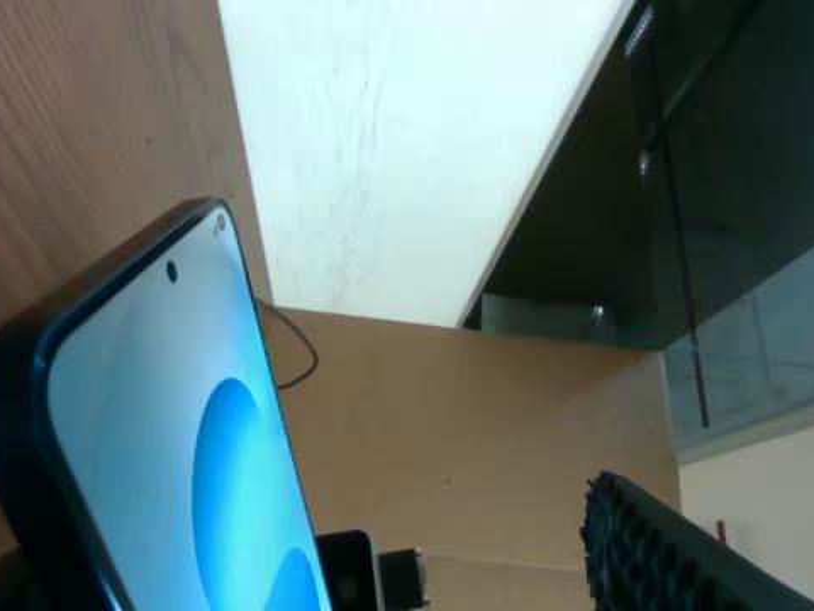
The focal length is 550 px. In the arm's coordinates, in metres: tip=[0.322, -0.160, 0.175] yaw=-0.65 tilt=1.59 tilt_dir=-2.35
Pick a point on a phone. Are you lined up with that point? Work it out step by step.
Phone: pixel (124, 421)
Spot straight below the gripper: (218, 483)
Gap right in the picture ≈ 0.028 m (measured parallel to the ground, though from here the point appears left of the landing spot)
Gap up in the picture ≈ 0.013 m
Picture right, in the arm's axes = (cos(yaw), sin(yaw)) = (cos(-0.65), sin(-0.65)) = (0.796, -0.605)
Picture up, in the arm's axes = (-sin(yaw), cos(yaw)) = (0.605, 0.796)
Move = gap right × picture right + gap up × picture up = 0.028 × (0.796, -0.605) + 0.013 × (0.605, 0.796) = (0.030, -0.007) m
New position = tip + move = (0.322, -0.160) + (0.030, -0.007) = (0.352, -0.167) m
Distance to move = √(0.030² + (-0.007)²) = 0.031 m
Lined up (within 0.02 m)? 0.031 ≥ 0.02, so no
